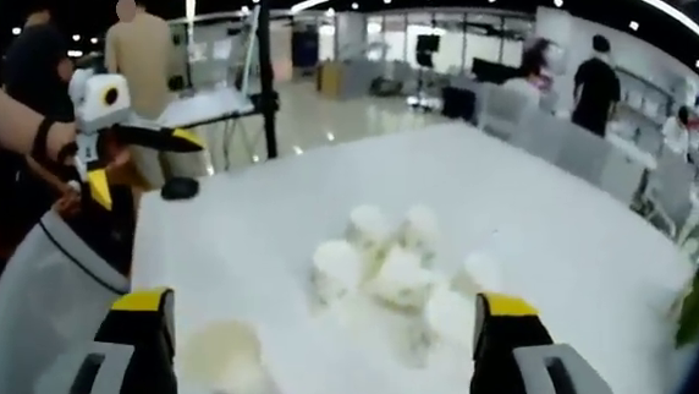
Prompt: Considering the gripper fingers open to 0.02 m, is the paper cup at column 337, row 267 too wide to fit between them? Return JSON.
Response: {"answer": true}

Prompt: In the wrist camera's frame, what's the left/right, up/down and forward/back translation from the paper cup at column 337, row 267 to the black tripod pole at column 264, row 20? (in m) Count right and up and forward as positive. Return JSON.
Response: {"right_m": -0.175, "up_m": 0.526, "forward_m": 0.347}

